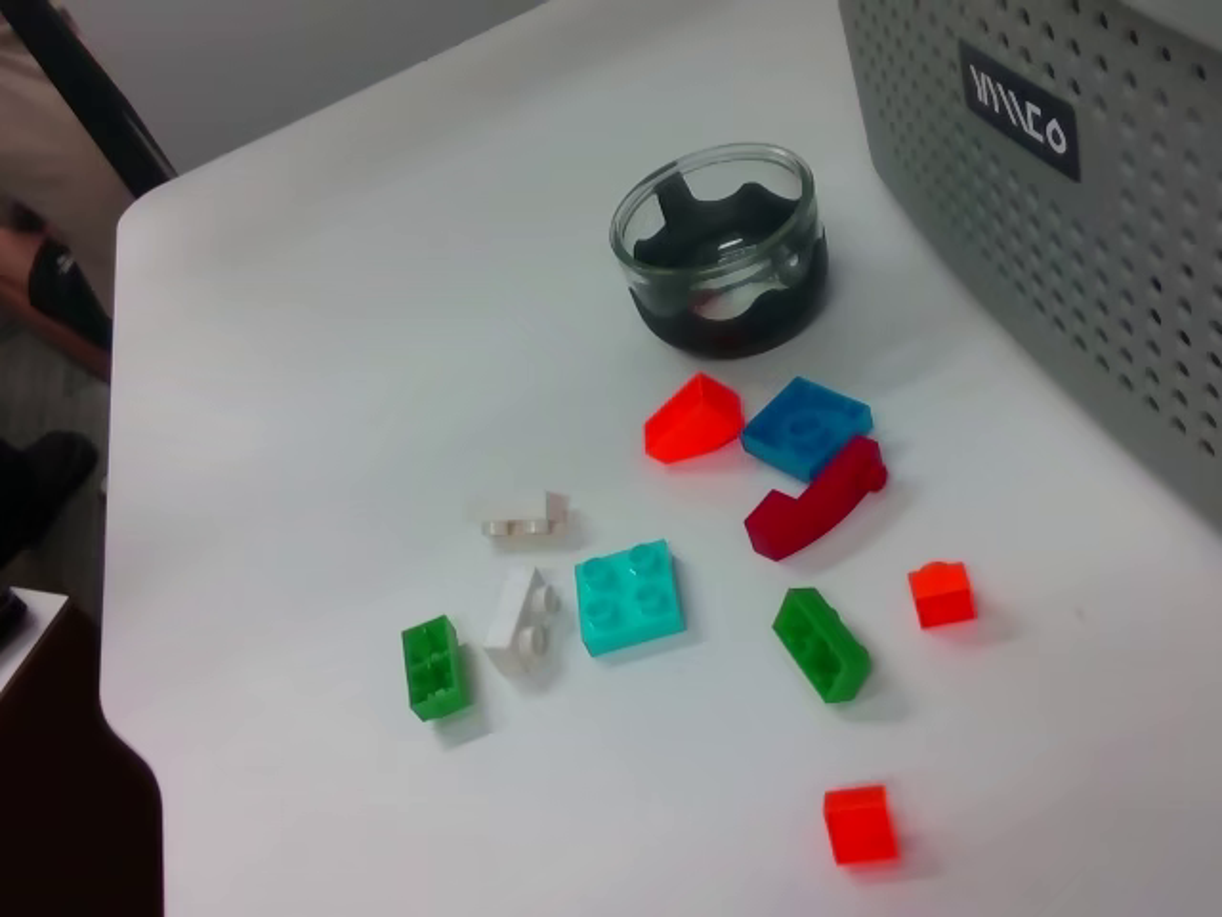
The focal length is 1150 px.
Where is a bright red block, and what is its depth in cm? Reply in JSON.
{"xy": [854, 812], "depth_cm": 29.4}
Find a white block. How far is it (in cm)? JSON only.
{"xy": [516, 644], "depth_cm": 36.3}
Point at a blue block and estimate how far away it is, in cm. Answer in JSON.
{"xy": [808, 421], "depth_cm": 39.0}
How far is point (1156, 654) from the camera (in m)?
0.310
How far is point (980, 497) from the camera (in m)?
0.361
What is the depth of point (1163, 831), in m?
0.279
